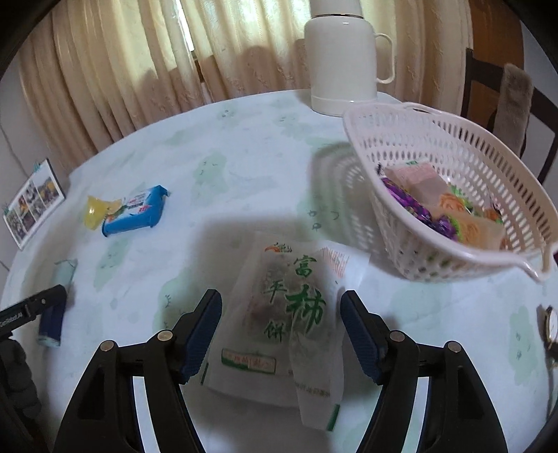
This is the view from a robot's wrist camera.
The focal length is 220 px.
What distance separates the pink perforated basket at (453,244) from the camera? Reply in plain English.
About 54mm.
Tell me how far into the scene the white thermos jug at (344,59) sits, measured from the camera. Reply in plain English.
Its depth is about 232mm.
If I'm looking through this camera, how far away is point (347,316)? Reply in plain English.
It's about 100mm away.
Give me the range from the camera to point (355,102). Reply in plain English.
The depth is 283mm.
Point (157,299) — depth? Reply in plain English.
Approximately 142mm.
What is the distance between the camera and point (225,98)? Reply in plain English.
Depth: 770mm.
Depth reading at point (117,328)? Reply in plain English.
Maybe 127mm.
